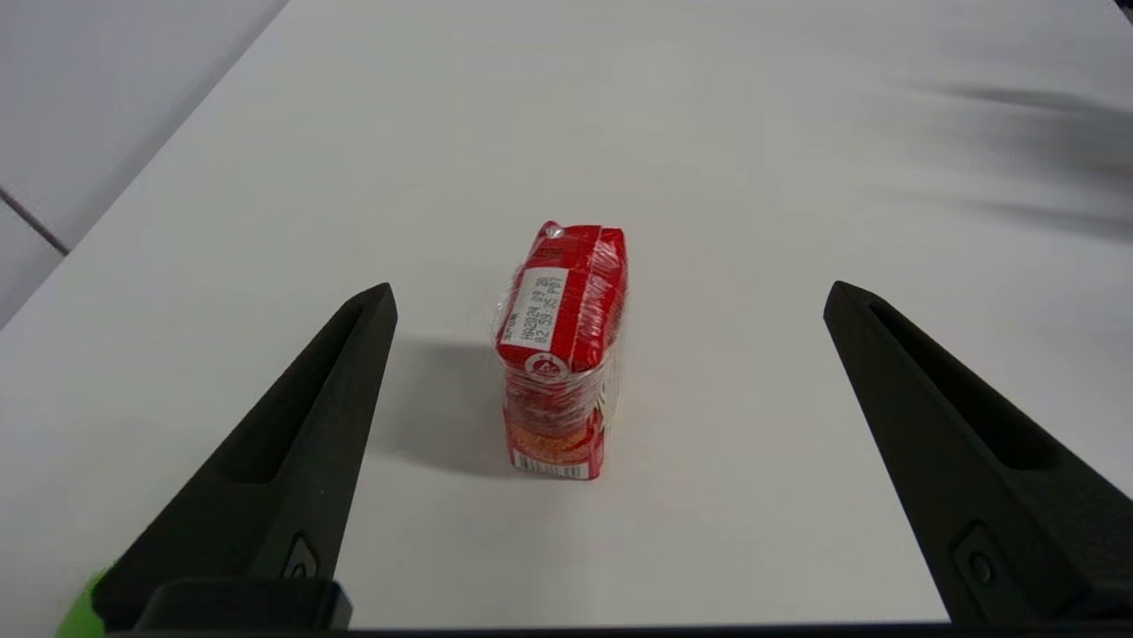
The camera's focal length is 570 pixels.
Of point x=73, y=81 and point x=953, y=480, point x=73, y=81 is lower.
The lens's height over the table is 0.208m.
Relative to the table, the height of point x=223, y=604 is 0.145m.
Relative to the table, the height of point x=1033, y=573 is 0.137m.
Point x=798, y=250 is 0.000m above the table.
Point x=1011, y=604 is 0.131m above the table.
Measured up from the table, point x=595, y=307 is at 0.084m.
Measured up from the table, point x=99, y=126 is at 0.022m.
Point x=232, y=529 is 0.139m above the table.
